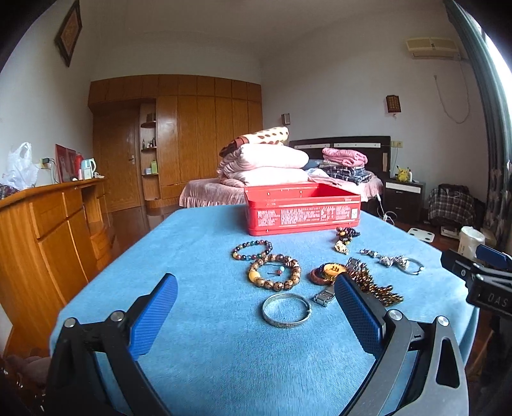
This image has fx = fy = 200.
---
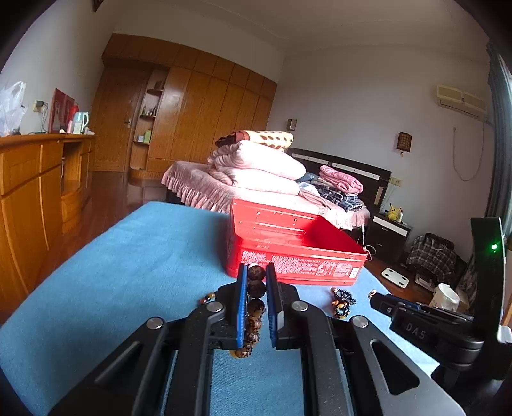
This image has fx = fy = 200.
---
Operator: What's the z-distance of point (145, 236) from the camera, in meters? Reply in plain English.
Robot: Roughly 0.32 m.
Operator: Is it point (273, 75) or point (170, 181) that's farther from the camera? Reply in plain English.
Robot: Point (273, 75) is deeper.
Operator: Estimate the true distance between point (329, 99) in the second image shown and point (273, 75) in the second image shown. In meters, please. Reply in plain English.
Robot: 1.61 m
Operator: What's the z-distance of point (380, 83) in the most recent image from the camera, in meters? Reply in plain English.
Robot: 2.00 m, roughly.
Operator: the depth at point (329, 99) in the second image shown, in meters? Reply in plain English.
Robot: Somewhere near 2.75 m.
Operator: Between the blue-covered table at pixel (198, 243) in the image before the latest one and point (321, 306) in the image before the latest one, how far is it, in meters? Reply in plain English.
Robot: It comes to 0.25 m.
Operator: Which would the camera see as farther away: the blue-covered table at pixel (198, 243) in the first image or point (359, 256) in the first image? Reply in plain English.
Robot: The blue-covered table at pixel (198, 243) in the first image is the farther one.
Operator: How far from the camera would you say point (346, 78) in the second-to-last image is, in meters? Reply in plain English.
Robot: 2.23 m, roughly.
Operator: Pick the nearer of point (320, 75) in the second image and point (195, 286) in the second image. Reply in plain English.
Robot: Point (195, 286) in the second image is in front.
